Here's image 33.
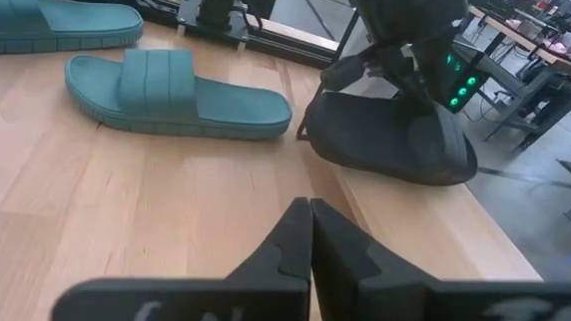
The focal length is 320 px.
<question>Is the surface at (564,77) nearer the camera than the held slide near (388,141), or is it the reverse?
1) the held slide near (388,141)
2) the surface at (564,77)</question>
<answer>1</answer>
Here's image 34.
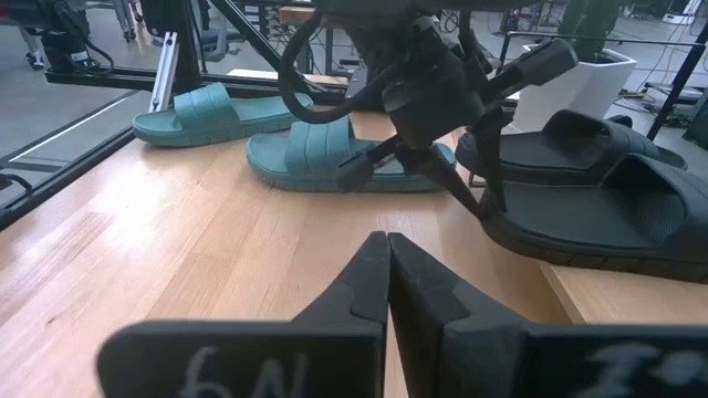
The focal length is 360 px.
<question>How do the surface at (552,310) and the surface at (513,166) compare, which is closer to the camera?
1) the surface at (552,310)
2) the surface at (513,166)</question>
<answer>1</answer>
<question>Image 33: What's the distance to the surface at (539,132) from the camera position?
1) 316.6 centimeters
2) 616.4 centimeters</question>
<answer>1</answer>
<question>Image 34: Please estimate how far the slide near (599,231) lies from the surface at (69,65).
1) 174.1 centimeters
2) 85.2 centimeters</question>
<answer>2</answer>
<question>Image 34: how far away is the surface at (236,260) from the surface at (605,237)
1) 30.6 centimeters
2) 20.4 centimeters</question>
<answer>1</answer>
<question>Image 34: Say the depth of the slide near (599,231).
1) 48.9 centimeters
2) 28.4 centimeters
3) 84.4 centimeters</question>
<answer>2</answer>
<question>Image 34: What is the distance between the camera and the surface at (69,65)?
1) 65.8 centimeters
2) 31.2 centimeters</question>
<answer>1</answer>
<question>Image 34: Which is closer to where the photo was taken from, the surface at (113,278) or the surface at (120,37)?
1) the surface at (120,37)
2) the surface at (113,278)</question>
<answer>2</answer>
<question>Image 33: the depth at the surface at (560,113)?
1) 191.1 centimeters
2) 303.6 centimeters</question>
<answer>2</answer>
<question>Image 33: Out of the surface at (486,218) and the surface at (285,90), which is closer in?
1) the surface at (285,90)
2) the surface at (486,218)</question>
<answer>2</answer>
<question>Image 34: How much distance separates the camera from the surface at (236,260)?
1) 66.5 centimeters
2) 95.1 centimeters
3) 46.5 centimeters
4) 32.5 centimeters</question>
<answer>4</answer>
